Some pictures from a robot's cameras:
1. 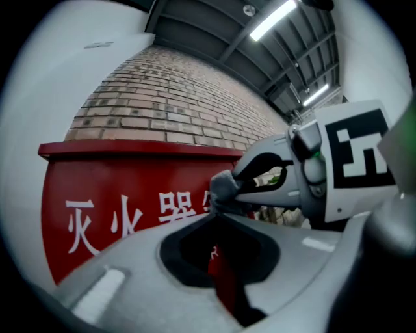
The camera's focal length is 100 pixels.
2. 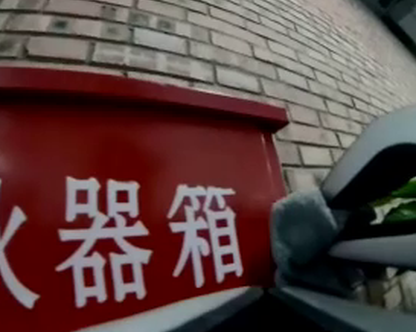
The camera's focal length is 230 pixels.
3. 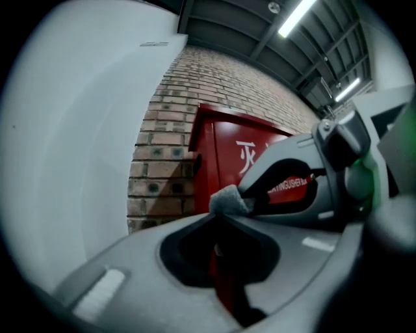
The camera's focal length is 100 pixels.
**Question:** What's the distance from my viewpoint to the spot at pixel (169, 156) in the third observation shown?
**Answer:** 32.6 centimetres

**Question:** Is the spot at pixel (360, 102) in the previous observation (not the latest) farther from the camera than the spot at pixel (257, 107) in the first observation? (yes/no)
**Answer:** no

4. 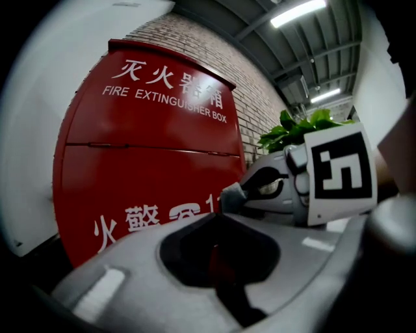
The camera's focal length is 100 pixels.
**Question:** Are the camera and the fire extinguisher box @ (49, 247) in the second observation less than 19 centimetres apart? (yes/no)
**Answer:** yes

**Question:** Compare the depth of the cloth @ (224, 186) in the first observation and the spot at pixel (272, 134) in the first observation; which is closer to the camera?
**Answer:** the cloth @ (224, 186) in the first observation

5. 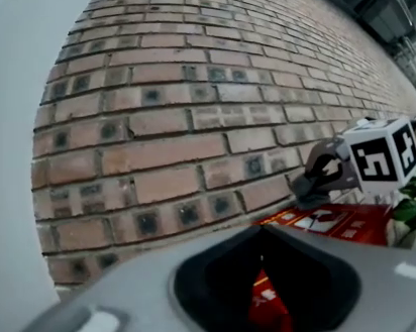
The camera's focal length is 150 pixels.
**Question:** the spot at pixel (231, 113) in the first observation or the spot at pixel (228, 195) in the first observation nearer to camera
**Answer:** the spot at pixel (228, 195) in the first observation

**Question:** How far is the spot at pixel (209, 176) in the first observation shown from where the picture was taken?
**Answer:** 15.6 centimetres

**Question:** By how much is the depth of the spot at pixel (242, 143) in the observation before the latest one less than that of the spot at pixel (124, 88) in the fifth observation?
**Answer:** 6.7 centimetres

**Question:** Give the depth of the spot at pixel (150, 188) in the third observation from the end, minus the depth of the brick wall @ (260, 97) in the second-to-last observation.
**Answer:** -71.4 centimetres

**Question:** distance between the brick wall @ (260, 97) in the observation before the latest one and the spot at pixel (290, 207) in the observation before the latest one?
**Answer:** 133.5 centimetres

